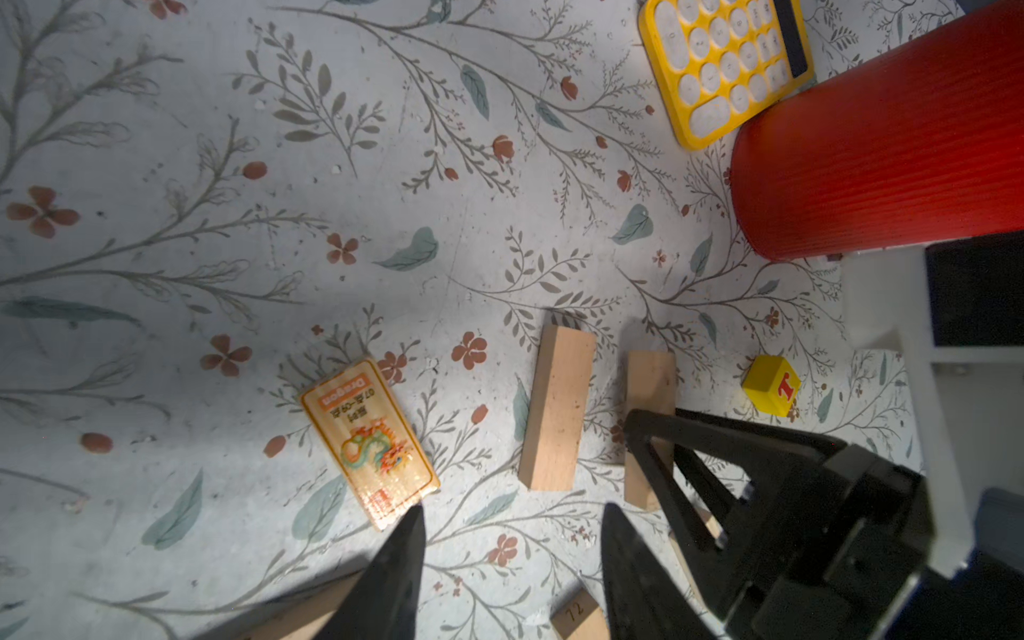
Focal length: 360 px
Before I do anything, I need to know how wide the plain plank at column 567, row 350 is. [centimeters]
2.8 cm
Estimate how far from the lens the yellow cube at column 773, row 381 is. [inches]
9.7 in
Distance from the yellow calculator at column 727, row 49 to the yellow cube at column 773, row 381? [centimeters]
20.5 cm
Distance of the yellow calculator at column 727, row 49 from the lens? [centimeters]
22.7 cm
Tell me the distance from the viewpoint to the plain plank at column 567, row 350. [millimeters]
178 mm
